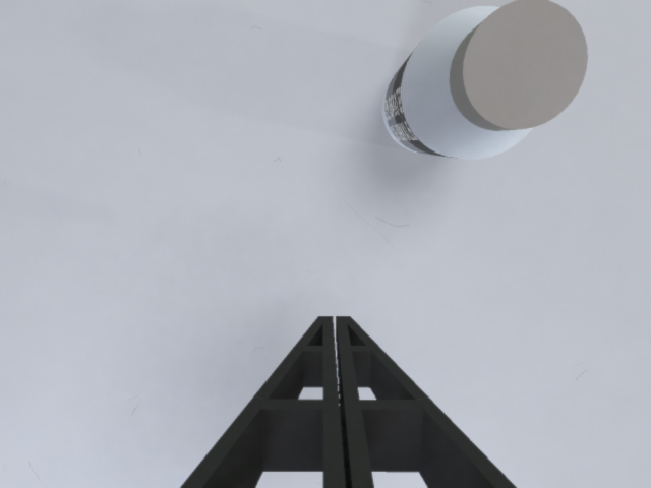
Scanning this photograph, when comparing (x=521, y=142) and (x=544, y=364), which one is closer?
(x=521, y=142)

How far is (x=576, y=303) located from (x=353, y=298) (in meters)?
0.127

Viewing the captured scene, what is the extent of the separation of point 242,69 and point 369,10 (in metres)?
0.070

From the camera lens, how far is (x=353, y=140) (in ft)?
0.709

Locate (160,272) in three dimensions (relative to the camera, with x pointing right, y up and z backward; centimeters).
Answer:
(-9.7, -1.7, -23.8)

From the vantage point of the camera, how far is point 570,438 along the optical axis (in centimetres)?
25.5

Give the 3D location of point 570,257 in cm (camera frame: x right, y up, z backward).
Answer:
(13.6, -0.8, -22.7)

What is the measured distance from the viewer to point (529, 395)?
0.815 ft

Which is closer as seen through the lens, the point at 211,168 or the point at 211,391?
the point at 211,168

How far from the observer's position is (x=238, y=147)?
0.219m

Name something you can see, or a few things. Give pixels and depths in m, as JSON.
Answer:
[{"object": "bottle", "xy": [486, 79], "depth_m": 0.101}]

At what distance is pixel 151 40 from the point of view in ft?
0.682

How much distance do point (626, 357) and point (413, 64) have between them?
0.223 meters

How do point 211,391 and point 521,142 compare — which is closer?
point 521,142

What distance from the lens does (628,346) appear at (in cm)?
23.8

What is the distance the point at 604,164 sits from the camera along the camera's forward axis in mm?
214

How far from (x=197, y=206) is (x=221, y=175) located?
0.89 inches

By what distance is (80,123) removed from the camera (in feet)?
0.719
